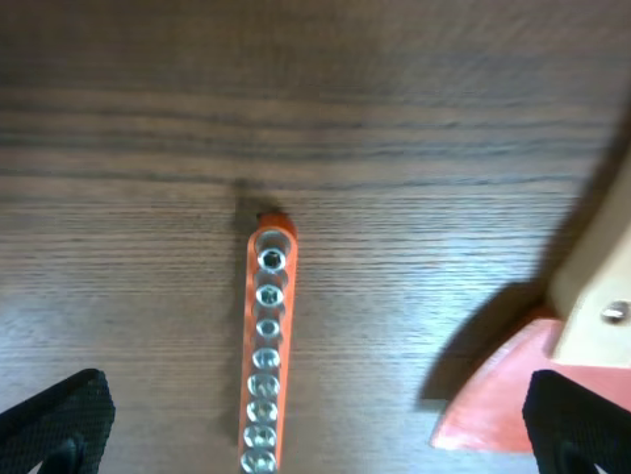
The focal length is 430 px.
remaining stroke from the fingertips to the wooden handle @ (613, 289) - 5.3 cm
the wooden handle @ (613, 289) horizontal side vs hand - right
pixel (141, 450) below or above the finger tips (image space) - below
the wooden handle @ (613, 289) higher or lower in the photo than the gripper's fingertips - higher
